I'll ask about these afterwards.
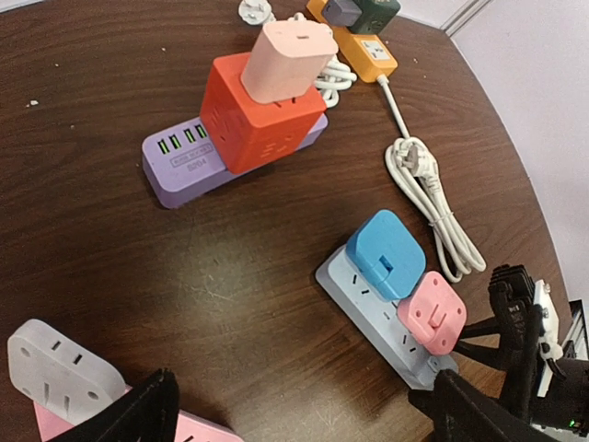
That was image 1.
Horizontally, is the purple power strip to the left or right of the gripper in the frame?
left

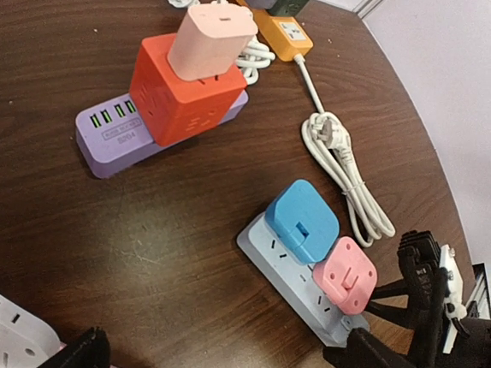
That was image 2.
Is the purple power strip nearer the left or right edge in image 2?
left

